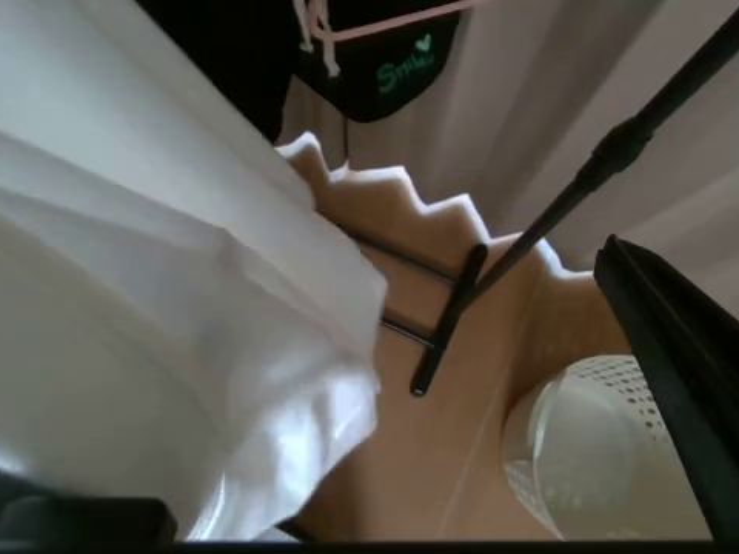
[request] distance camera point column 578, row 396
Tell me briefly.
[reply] About 115.9 cm.
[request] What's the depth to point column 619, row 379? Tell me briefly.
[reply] 105.9 cm or so.
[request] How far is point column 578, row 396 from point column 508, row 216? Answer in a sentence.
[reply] It's about 45.2 cm.
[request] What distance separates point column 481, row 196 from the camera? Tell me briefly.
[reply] 121.3 cm, roughly.
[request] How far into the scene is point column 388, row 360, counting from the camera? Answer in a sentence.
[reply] It's 120.8 cm away.
